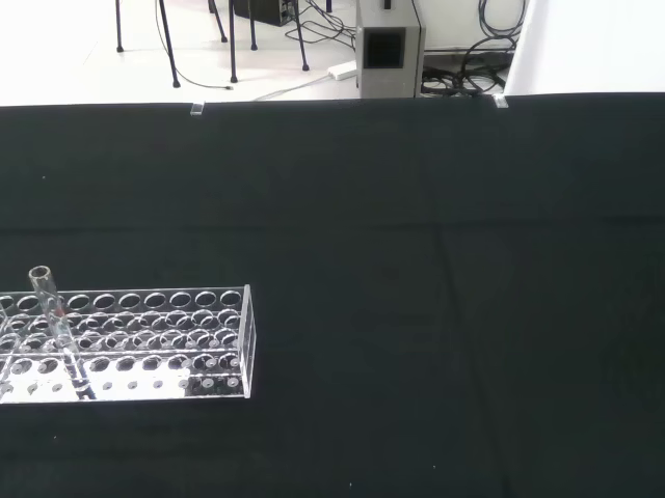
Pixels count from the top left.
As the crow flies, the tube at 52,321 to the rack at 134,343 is 11.7 cm.
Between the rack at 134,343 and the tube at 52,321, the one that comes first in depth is the tube.
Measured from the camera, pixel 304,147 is 96.3 cm away.
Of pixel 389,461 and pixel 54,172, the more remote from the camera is pixel 54,172.
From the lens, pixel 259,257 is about 76.9 cm away.
